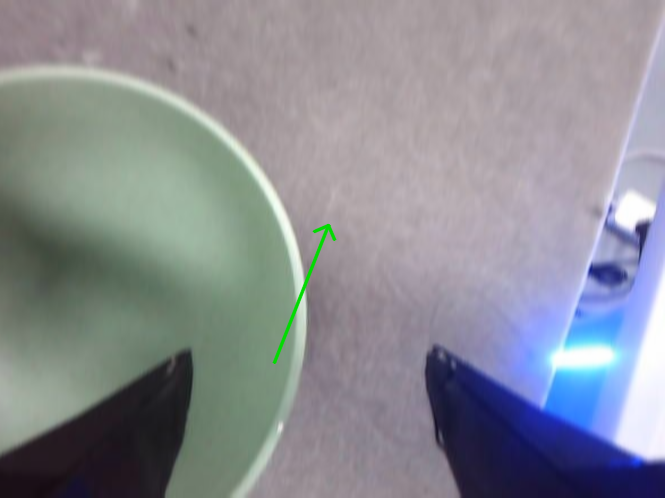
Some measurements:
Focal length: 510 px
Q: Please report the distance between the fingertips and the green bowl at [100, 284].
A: about 5.7 inches
